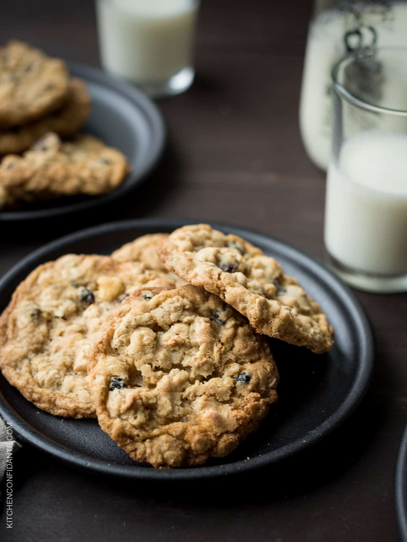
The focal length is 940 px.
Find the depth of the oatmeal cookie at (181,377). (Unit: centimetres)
42.4 cm.
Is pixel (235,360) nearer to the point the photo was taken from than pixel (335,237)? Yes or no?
Yes.
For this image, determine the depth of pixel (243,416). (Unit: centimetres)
41.9 cm.
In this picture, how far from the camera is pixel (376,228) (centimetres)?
51.9 cm.
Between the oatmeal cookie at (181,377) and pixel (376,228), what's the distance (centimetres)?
15.9 cm.
